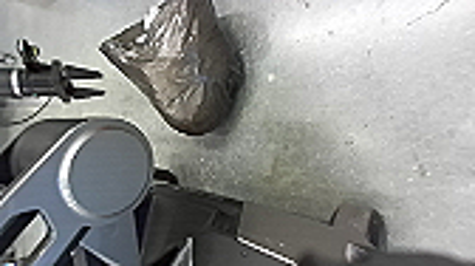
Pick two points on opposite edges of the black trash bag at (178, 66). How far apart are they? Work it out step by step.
Actual size ≈ 22.9 cm
Edge pixels: (147, 96), (220, 29)
Size in pixels = √((220 − 147)² + (96 − 29)²) = 99 px
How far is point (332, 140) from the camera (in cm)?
53.1
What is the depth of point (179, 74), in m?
0.553
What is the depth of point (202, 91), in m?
0.572
